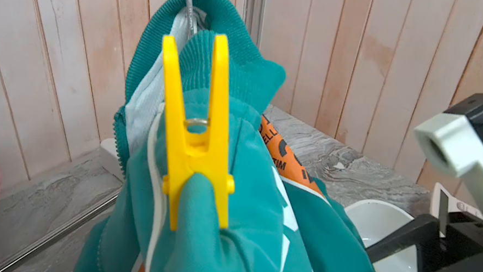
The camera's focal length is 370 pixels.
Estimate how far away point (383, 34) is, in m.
0.70
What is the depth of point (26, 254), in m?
0.49
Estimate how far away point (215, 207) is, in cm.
9.1
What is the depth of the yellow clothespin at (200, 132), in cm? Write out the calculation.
Real span ≈ 1.6 cm
Opposite edges: (166, 133), (228, 132)
Apparent span = √((228 - 166)² + (133 - 132)²) = 62 px
Distance from the camera = focal length × real span / apparent span = 370 × 1.6 / 62 = 9.5 cm
